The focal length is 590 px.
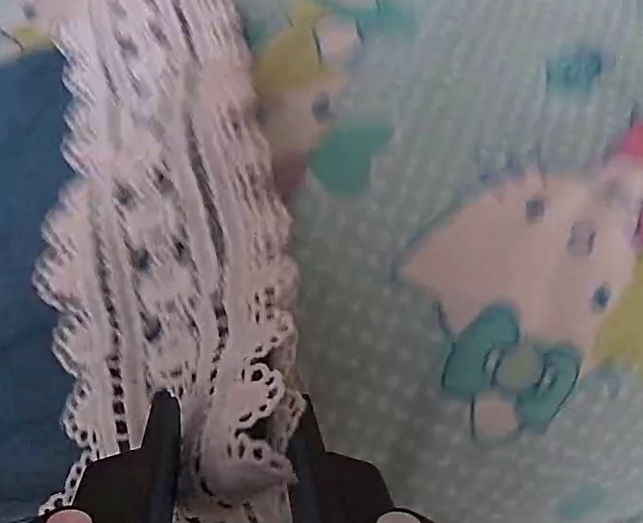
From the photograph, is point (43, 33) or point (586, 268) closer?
point (586, 268)

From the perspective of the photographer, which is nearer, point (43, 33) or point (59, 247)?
point (59, 247)

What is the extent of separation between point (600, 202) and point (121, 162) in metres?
0.14

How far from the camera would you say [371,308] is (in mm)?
159

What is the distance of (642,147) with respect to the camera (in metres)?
0.17

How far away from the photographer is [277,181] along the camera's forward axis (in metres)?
0.18

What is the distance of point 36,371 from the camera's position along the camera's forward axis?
0.16m

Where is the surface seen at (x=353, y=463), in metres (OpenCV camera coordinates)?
(0.006, 0.034, 0.096)

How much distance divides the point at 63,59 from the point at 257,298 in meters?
0.15

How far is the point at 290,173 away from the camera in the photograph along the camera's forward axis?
0.591ft

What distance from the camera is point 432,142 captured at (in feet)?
0.58

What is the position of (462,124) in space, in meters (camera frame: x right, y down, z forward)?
(0.045, -0.043, 0.180)

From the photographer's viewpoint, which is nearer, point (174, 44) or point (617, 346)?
point (617, 346)

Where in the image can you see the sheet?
[571, 136]

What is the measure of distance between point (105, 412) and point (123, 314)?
0.03 m

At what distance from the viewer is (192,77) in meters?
0.19

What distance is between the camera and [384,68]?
191 mm

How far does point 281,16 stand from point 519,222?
124 mm

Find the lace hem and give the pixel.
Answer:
(168,251)
